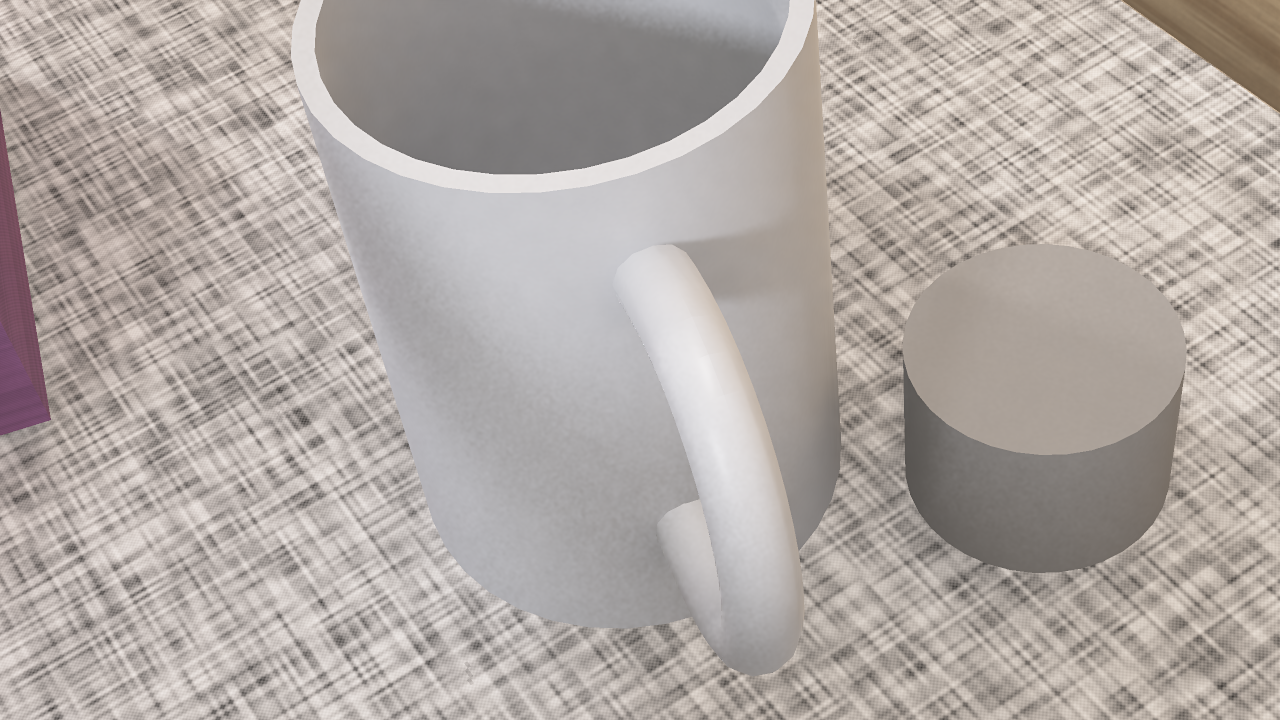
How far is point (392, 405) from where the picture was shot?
1.103 ft

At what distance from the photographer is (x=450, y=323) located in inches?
10.16

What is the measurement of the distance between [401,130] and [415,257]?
45mm

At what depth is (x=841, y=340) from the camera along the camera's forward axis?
13.17 inches

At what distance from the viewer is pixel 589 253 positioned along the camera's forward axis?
0.243m

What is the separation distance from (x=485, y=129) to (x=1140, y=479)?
0.107 meters

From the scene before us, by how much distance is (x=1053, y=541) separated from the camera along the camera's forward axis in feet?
0.969

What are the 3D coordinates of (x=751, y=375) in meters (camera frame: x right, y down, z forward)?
(0.015, 0.002, 0.271)

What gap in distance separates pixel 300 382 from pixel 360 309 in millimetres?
18

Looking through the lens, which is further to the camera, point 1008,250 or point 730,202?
point 1008,250

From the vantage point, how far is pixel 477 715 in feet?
0.971

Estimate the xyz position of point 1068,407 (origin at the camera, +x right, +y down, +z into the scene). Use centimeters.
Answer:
(5.9, 0.7, 28.5)

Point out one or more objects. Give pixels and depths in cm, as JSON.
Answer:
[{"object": "mug", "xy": [568, 277], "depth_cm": 24.6}]

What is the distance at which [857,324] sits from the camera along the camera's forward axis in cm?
33.6

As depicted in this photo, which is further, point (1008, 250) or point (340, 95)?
point (1008, 250)

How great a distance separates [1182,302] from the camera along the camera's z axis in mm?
332

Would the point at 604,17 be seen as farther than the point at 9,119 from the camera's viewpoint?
No

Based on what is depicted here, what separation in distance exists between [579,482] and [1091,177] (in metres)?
0.123
